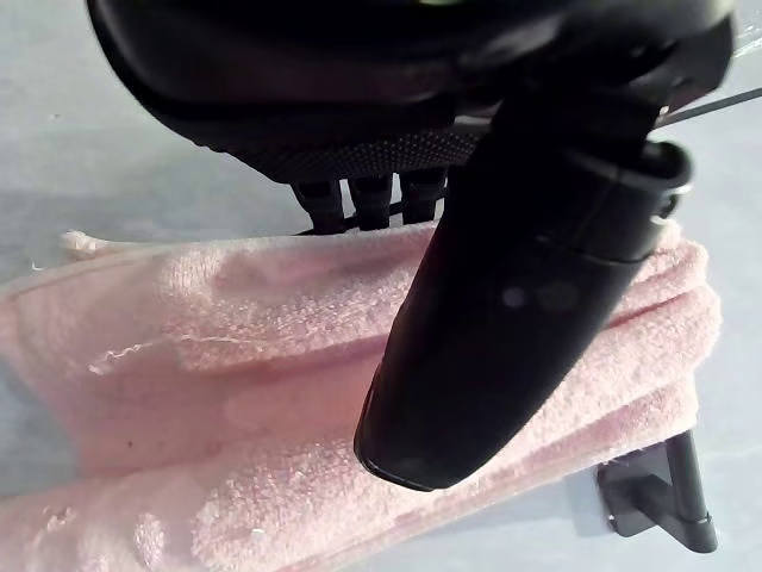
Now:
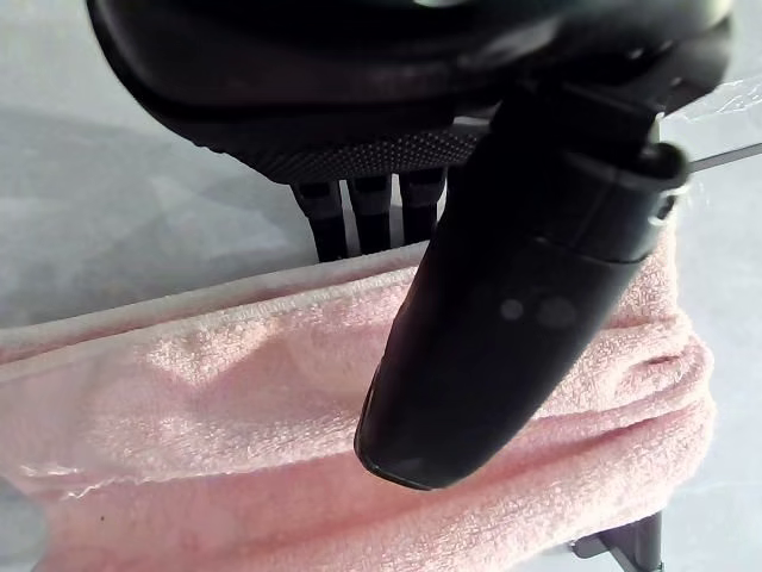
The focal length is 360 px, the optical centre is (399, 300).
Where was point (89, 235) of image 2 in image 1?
[135, 210]
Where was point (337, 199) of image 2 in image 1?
on the gripper
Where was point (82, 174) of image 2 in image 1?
[133, 161]
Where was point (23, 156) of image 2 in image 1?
[84, 148]
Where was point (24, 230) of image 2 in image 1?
[78, 209]
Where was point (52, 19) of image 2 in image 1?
hidden
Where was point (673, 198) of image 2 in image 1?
on the gripper
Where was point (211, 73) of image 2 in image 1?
on the gripper
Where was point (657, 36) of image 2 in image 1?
on the gripper
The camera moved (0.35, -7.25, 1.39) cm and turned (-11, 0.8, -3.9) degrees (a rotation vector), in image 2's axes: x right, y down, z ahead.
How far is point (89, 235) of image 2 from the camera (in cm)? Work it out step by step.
Same point in image 1: (135, 210)
Lens distortion: small
Without the rotation = (135, 210) rotated by (11, -0.8, 3.9) degrees = (116, 110)
Parallax in y = 110 - 235 = -125 px
Pixels from centre = 110 - 300 = -190 px
Depth = (focal length × move down - pixels from centre × move ahead) / parallax = (360 × (-7.25) - (-190) × 1.39) / (-125) = (-2610 - (-264.1)) / (-125) = -2345.9 / (-125) = 18.8 cm
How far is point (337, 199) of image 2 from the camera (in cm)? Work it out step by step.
Same point in image 1: it moves with the camera, so can't triangulate
Depth ≈ 13.1 cm
